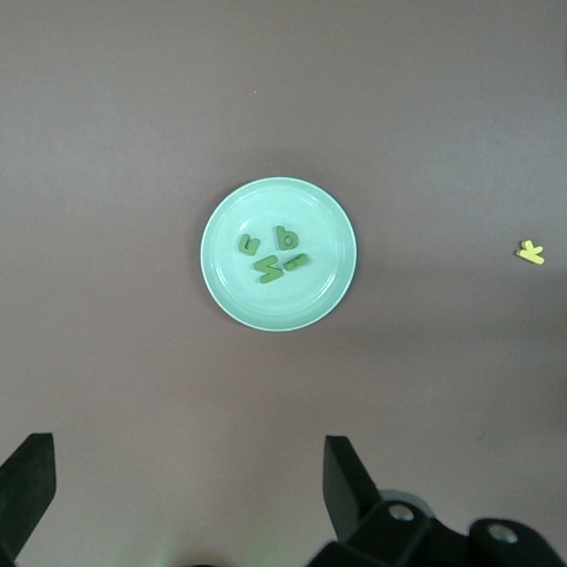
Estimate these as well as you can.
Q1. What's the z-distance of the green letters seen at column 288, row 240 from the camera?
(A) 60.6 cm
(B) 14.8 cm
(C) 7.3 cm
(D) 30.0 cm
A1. A

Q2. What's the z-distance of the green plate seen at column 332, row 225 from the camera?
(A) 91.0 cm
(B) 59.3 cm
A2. B

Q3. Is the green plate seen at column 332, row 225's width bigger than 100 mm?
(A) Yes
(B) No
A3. A

